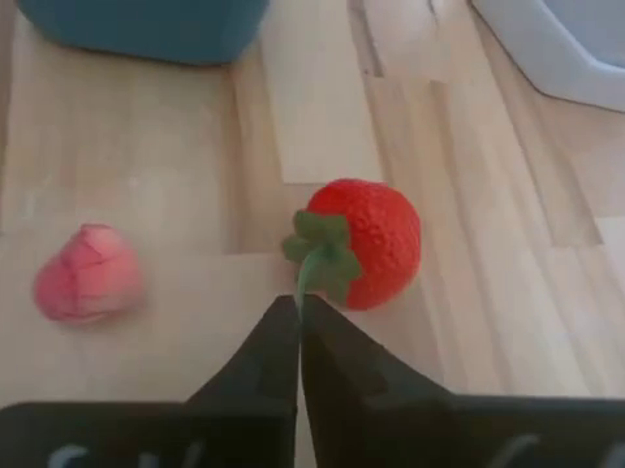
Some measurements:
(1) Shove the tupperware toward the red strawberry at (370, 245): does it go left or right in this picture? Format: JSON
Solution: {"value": "right"}
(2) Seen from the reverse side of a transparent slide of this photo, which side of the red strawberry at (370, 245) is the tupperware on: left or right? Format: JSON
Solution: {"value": "right"}
